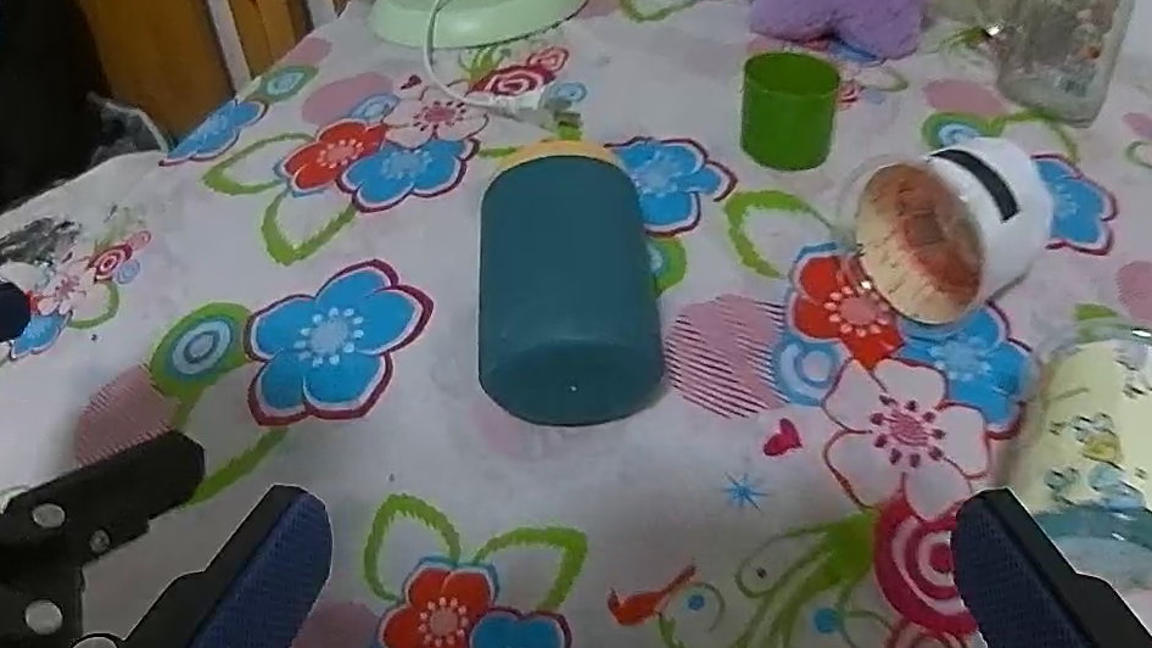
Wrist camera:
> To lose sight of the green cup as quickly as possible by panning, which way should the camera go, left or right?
left
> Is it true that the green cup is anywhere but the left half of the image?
yes
